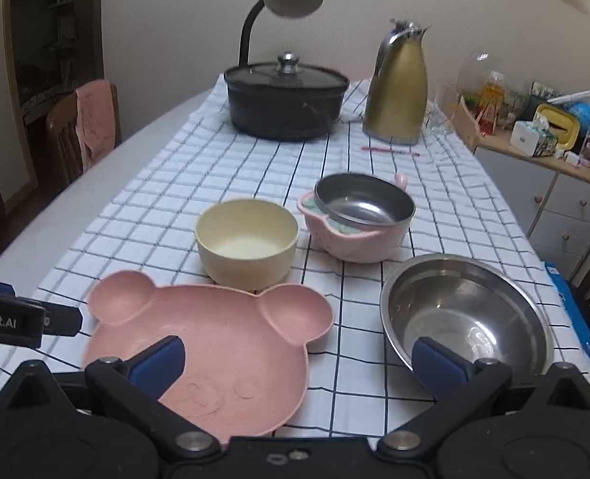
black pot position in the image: column 286, row 101
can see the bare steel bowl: Yes
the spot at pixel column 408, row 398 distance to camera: 27.9 cm
